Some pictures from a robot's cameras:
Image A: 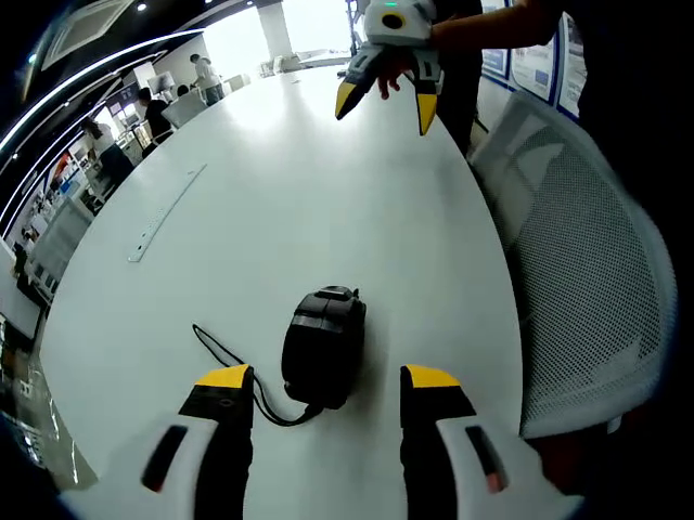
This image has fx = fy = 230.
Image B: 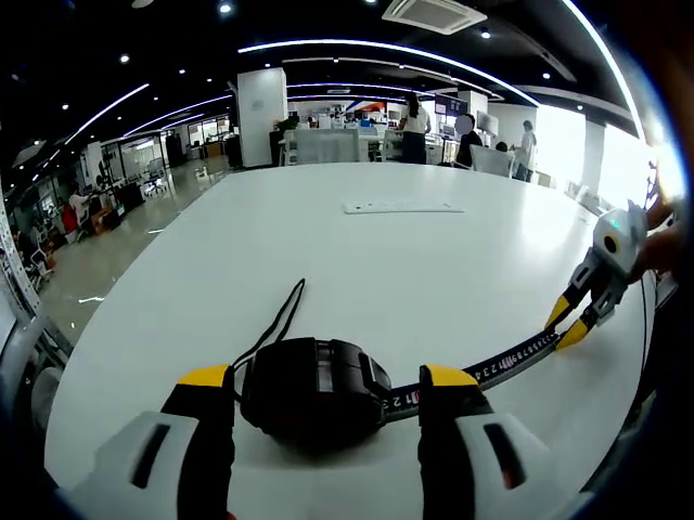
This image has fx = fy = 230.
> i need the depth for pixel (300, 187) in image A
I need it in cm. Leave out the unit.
34.5
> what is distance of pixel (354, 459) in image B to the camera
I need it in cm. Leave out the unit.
11.9
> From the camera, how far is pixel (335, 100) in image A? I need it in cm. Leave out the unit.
62.4
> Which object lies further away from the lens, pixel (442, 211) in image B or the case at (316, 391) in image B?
pixel (442, 211) in image B
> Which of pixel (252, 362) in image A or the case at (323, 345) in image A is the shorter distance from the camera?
case at (323, 345) in image A
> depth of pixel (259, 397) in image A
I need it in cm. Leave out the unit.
18.3
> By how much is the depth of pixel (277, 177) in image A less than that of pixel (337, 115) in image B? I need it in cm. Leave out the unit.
499.3
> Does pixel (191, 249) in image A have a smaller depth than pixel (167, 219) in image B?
Yes.
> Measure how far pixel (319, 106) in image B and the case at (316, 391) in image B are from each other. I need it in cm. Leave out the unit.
703.6
